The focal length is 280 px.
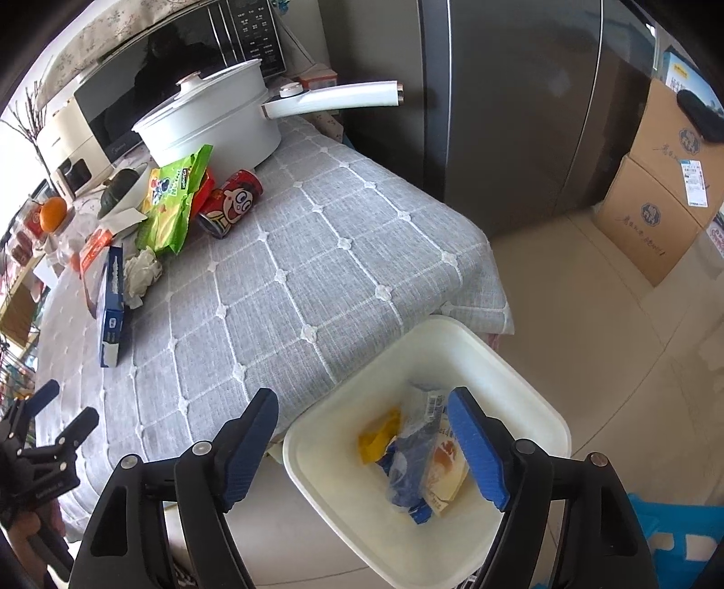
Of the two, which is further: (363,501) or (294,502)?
(294,502)

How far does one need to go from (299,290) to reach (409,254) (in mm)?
108

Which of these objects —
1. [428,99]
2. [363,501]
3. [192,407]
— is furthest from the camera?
[428,99]

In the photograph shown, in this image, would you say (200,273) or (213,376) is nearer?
(213,376)

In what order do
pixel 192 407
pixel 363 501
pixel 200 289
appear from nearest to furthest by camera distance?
pixel 192 407, pixel 200 289, pixel 363 501

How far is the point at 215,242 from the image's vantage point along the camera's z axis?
31.2 centimetres

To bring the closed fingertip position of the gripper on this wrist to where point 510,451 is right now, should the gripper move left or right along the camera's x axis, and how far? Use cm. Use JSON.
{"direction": "right", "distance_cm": 4.4}

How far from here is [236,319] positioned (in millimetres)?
249

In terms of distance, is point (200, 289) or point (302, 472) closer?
point (302, 472)

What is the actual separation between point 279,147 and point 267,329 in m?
0.360

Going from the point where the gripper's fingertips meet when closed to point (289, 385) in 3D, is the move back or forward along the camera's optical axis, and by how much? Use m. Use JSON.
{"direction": "forward", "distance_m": 0.082}

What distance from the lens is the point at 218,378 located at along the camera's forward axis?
22.1 cm

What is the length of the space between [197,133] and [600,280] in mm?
944

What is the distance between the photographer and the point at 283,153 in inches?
15.69

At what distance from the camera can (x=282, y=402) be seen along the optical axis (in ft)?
0.692

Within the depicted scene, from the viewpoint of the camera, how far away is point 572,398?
1.467 ft

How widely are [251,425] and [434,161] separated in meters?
0.486

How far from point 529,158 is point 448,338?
450 millimetres

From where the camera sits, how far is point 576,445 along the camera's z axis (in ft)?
1.317

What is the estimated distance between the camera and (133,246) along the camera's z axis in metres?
0.340

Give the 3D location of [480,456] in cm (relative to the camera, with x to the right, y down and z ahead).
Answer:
(3.9, 4.6, 8.0)

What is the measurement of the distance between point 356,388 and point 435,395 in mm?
139

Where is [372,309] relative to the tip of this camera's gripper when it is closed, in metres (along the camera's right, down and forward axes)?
(0.006, -0.044, 0.101)

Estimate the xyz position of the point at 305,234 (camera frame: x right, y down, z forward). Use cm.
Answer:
(-6.4, -9.1, 29.0)

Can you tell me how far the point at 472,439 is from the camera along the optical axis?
0.088 meters

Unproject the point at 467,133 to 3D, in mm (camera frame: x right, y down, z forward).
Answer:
(164, -292, 348)

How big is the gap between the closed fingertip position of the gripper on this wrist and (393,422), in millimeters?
345
